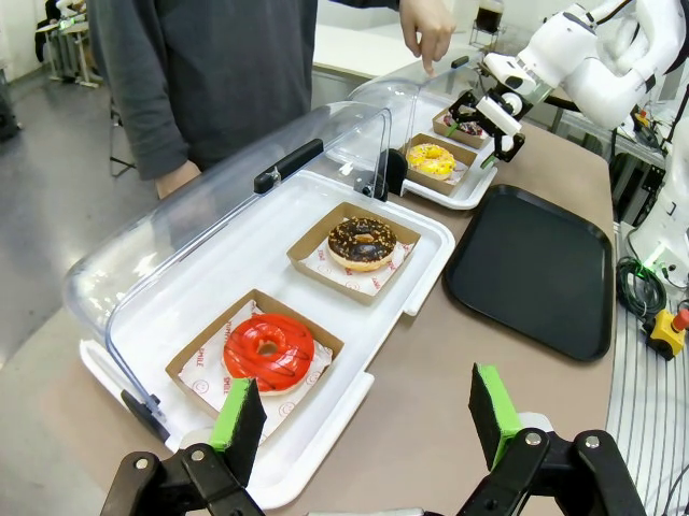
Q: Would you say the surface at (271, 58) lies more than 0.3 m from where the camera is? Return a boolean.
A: true
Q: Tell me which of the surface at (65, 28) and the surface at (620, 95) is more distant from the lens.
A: The surface at (65, 28) is deeper.
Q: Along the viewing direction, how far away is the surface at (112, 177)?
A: I'd estimate 2.075 m.
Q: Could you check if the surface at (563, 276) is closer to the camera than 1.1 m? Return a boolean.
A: true
